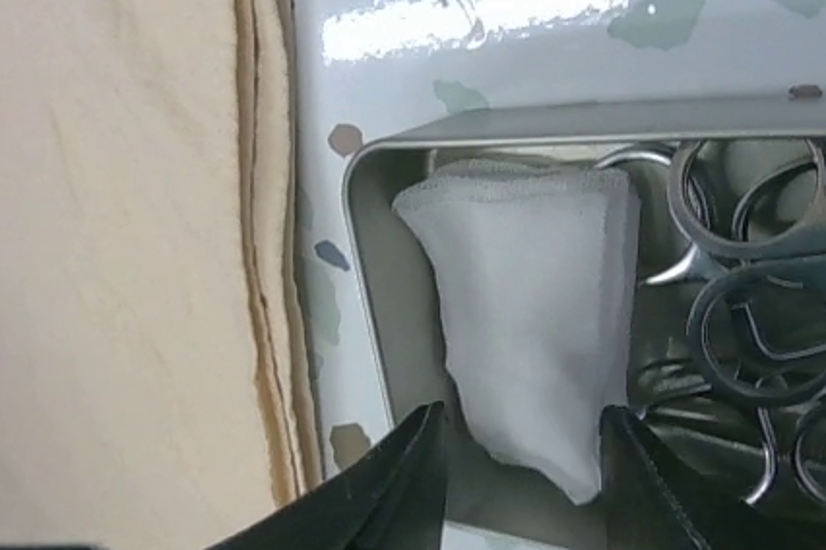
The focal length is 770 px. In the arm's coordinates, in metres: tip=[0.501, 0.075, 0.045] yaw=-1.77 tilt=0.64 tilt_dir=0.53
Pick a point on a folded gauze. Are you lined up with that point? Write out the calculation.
Folded gauze: at (524, 310)
Where the gripper would land if lowered vertically: (549, 395)
Offset right in the picture ≈ -0.006 m
Offset up in the picture ≈ 0.018 m
Picture right, in the arm's axes = (cos(yaw), sin(yaw)) = (cos(-1.77), sin(-1.77)) = (-0.198, -0.980)
Picture up, in the arm's axes = (-sin(yaw), cos(yaw)) = (0.980, -0.198)
Move = offset right × picture right + offset up × picture up = -0.006 × (-0.198, -0.980) + 0.018 × (0.980, -0.198) = (0.019, 0.002) m
New position = tip + move = (0.501, 0.075) + (0.019, 0.002) = (0.520, 0.077) m
Distance to move = √(0.019² + 0.002²) = 0.019 m
Lined up (within 0.02 m)? 0.019 < 0.02, so yes
